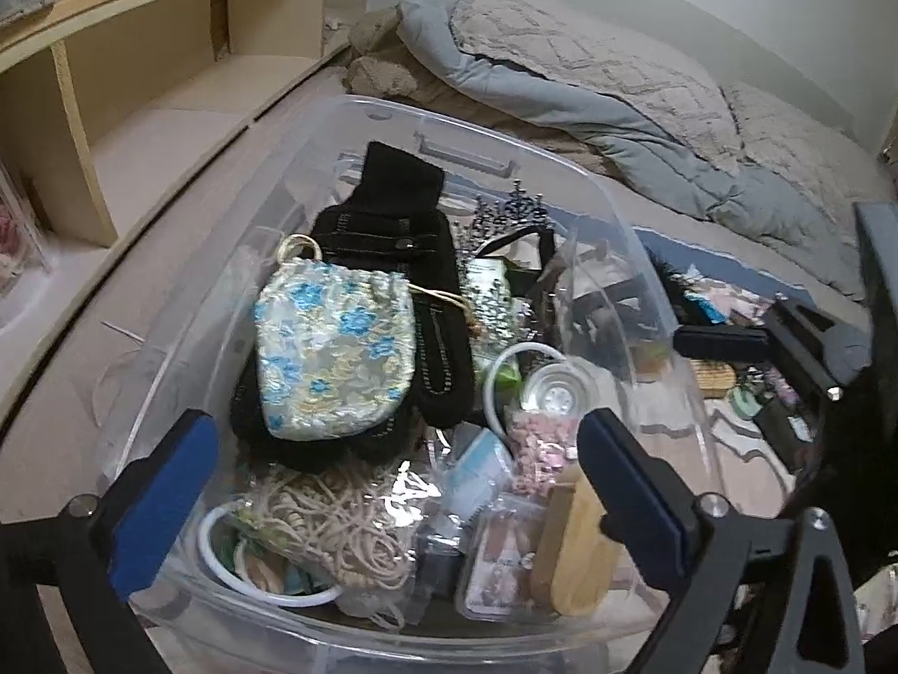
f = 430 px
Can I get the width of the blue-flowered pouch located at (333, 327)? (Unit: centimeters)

8.1 centimeters

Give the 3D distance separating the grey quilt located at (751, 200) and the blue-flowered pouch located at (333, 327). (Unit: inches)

They're about 37.4 inches apart.

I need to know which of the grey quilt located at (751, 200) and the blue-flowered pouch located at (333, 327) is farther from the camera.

I think the grey quilt.

